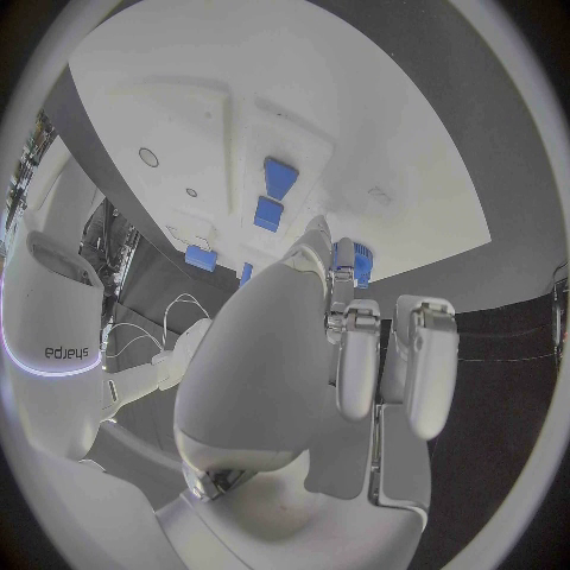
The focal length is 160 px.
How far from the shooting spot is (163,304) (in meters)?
1.033

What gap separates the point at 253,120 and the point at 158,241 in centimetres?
42.9

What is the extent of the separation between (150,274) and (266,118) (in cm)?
145.8

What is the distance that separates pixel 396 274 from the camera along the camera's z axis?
8.08 inches

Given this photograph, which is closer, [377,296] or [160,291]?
[377,296]

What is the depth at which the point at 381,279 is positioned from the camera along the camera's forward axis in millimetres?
235

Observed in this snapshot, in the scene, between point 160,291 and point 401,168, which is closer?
point 401,168

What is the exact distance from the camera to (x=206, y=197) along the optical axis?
142 millimetres

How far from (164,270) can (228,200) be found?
126.6 centimetres

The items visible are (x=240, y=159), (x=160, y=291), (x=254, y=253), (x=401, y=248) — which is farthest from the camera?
(x=160, y=291)

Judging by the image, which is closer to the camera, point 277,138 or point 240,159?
point 277,138

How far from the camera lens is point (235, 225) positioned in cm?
19.1

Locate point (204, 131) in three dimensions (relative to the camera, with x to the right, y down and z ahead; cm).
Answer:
(-5.4, -8.0, 7.9)

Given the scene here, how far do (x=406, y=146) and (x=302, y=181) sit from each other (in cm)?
7.1

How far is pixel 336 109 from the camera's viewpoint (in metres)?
0.063

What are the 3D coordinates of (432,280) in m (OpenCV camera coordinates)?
(0.218, -0.006, 0.184)

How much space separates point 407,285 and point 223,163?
11.16 inches

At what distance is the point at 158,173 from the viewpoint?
0.116 metres

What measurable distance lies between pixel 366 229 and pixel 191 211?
202mm

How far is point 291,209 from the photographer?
13.4 centimetres

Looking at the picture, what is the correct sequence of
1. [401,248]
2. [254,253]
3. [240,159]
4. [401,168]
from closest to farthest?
[401,168] < [240,159] < [401,248] < [254,253]

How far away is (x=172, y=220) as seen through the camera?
0.605 feet

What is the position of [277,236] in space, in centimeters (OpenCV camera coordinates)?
(-1.3, -4.6, 18.6)
